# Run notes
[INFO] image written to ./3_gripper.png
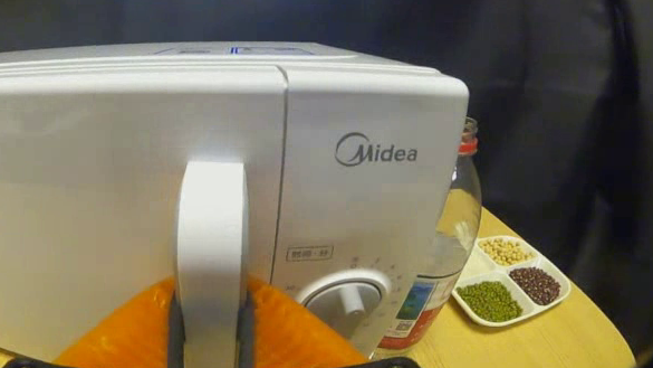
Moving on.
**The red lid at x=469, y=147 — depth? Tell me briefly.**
Looks like 0.178 m.

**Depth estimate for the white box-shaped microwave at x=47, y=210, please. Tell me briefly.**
0.106 m or so.

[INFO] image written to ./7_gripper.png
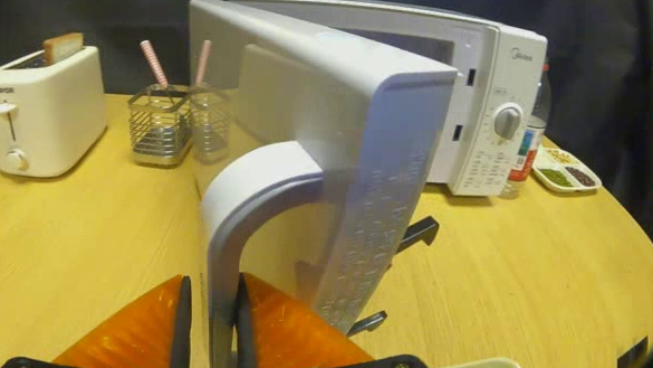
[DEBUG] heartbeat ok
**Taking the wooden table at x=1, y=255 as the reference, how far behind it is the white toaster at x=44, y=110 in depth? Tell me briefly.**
0.077 m.

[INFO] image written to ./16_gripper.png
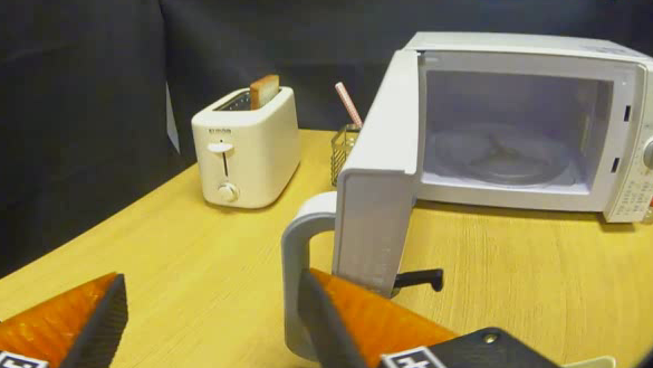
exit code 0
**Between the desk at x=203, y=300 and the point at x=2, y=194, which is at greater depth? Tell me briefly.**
Probably the point at x=2, y=194.

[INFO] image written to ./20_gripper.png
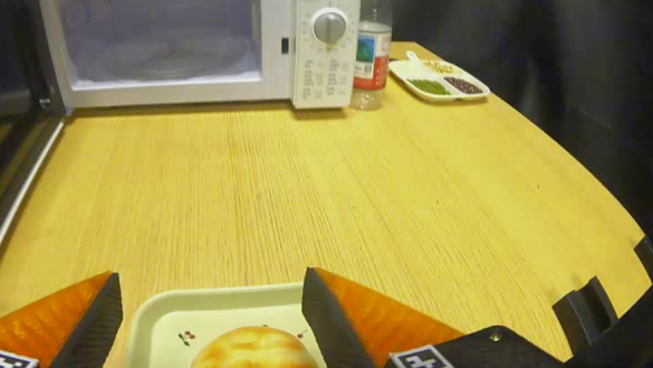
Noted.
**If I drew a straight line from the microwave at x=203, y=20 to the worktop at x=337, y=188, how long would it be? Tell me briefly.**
Roughly 0.275 m.

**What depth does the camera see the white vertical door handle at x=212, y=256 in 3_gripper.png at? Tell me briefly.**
Roughly 0.099 m from the viewpoint.

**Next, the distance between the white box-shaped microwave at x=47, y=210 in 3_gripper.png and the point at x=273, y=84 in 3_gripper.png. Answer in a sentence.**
They're about 0.098 m apart.

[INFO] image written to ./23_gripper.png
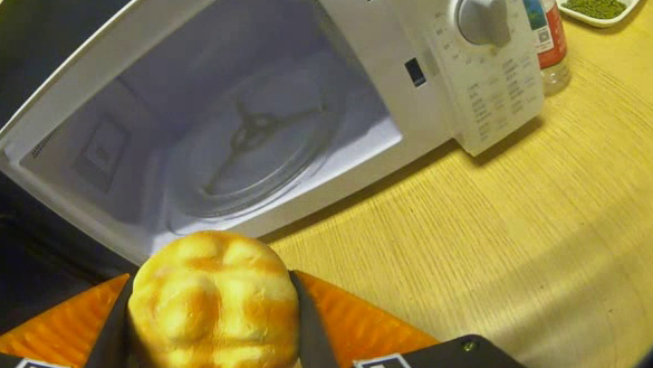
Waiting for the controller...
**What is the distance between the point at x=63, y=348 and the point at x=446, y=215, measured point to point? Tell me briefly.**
Approximately 0.253 m.

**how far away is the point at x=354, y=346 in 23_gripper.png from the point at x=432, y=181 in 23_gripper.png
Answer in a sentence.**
They're about 0.217 m apart.

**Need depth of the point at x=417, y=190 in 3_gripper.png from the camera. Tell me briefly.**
About 0.136 m from the camera.

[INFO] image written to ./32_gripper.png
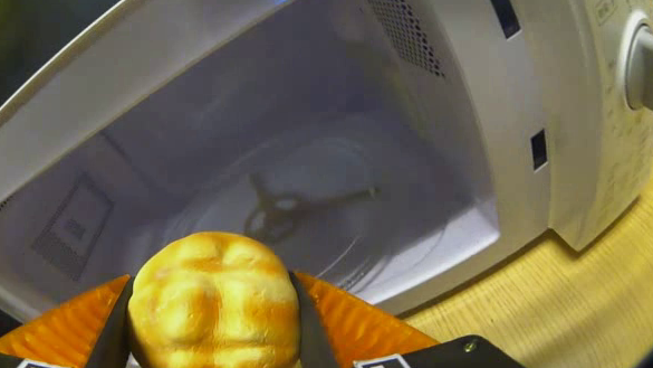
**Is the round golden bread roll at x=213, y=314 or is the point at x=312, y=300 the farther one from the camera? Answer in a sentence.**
It would be the point at x=312, y=300.

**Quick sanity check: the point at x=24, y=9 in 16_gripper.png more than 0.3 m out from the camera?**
Yep

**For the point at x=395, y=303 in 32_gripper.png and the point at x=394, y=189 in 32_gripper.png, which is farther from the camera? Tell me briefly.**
The point at x=394, y=189 in 32_gripper.png, I'd say.

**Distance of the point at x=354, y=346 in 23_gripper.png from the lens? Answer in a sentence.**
I'd say 0.097 m.

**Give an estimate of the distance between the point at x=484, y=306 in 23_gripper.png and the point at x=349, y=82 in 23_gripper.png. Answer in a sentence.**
It comes to 0.265 m.

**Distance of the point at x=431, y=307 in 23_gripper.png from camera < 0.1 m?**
Nope

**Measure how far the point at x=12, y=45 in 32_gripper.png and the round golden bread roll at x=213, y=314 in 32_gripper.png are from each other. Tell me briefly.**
Best guess: 0.530 m.

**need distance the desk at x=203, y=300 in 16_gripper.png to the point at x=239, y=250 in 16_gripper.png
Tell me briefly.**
0.104 m or so.

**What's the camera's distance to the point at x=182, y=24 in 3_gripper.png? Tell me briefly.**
Approximately 0.415 m.

